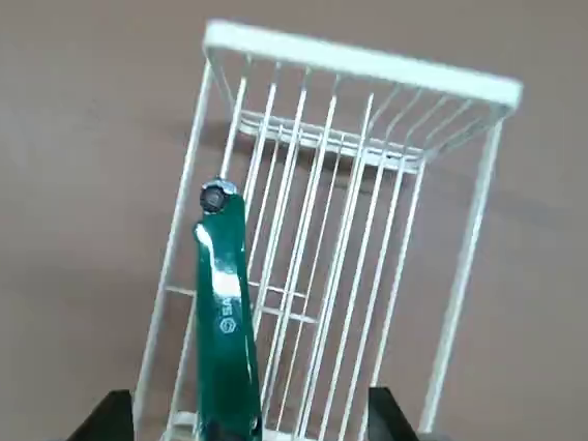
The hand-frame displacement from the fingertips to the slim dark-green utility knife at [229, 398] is 1.7 centimetres left, 3.4 centimetres down and 6.2 centimetres forward.
